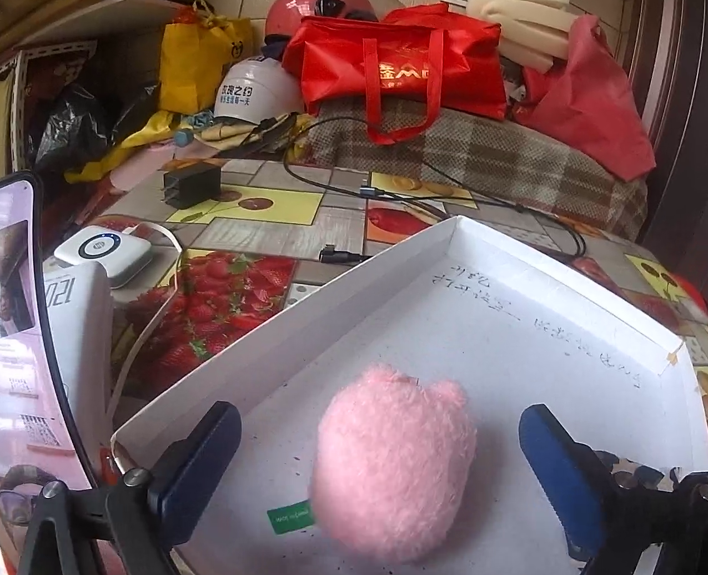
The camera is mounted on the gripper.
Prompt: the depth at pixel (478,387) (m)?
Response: 0.182 m.

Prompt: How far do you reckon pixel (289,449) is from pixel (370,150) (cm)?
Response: 56.1 cm.

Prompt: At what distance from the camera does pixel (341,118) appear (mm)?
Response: 563 mm.

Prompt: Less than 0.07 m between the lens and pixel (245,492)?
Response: No.

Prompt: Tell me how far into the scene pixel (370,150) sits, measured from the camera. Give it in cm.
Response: 59.4 cm.

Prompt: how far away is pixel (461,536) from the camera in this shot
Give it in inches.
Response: 4.3 in.

